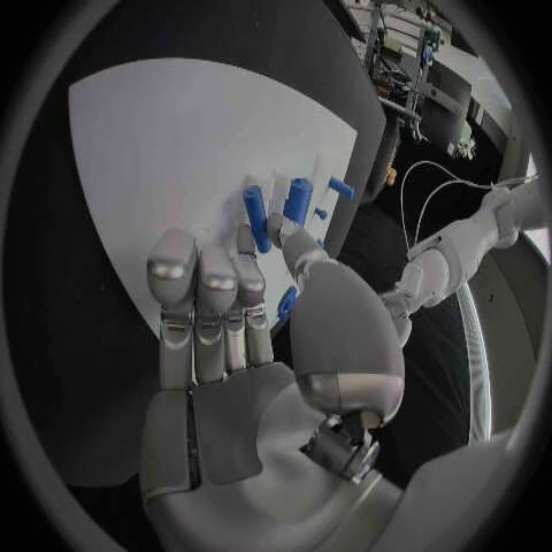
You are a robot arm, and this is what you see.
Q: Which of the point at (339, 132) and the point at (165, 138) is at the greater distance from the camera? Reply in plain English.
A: The farther one is the point at (339, 132).
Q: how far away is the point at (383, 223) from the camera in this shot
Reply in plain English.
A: Looks like 1889 mm.
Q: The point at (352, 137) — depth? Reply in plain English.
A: 230 mm, roughly.
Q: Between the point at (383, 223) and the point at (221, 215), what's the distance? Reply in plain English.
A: Roughly 2511 mm.
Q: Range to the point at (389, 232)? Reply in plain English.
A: About 1775 mm.
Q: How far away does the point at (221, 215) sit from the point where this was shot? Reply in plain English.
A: I'd say 122 mm.
